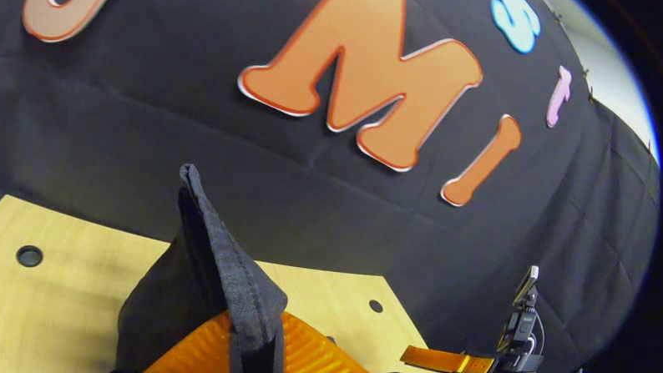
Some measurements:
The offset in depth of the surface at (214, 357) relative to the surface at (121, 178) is -10.9 inches.
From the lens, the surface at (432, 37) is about 15.2 inches away.
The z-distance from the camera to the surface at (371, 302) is 30.6 inches.
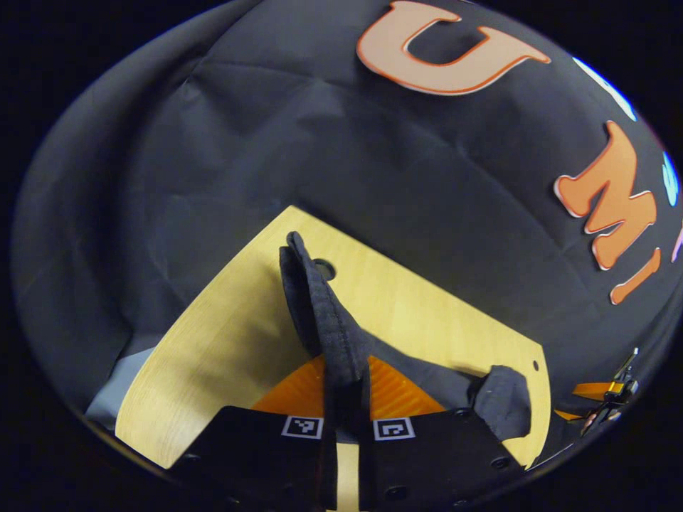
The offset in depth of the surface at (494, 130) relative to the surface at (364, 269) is -11.5 inches.
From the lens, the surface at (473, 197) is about 14.9 inches away.
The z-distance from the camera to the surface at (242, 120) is 15.4 inches.
